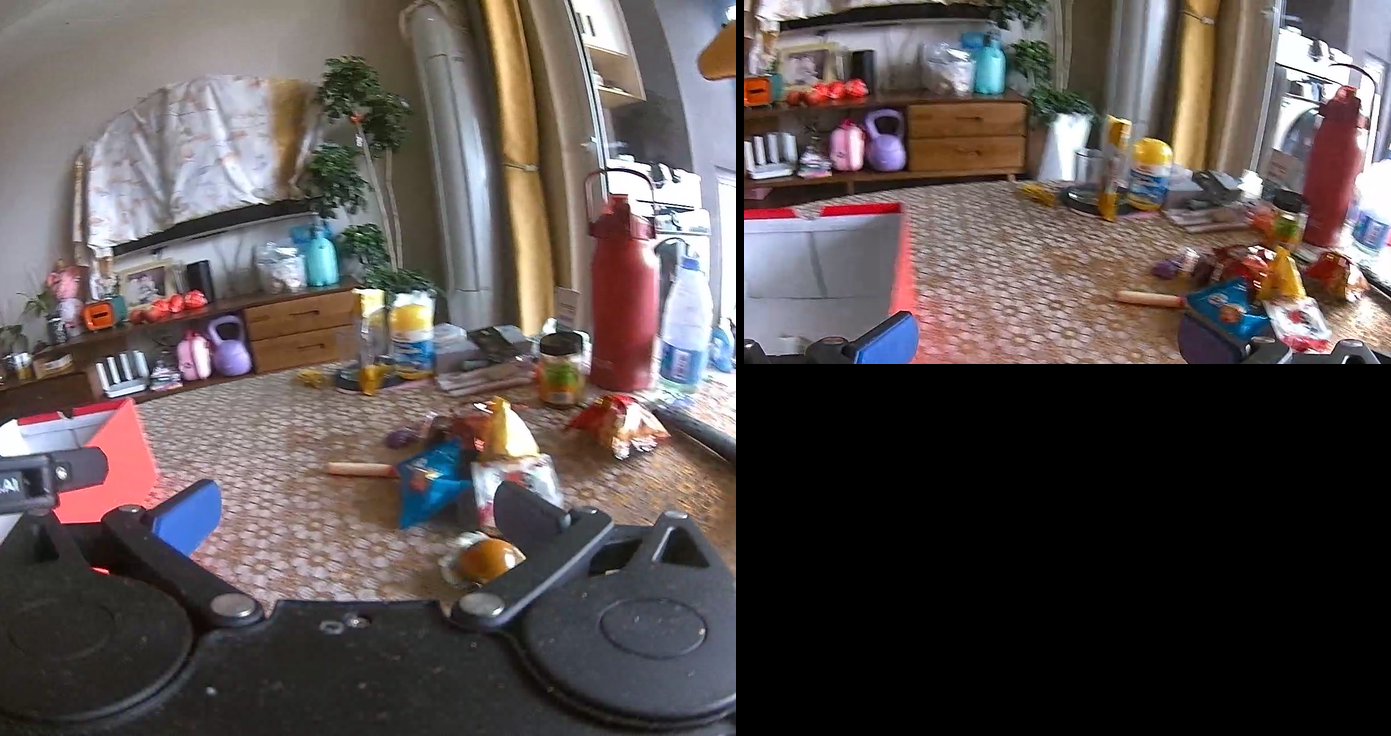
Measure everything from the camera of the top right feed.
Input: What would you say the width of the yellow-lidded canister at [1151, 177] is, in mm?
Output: I'd say 61 millimeters.
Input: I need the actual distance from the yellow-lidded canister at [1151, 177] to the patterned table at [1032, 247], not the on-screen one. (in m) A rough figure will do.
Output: My estimate is 0.22 meters.
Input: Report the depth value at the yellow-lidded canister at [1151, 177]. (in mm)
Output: About 607 millimeters.
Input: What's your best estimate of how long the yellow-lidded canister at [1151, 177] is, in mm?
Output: around 113 millimeters
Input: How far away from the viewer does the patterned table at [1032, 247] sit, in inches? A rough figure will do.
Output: Somewhere near 20 inches.
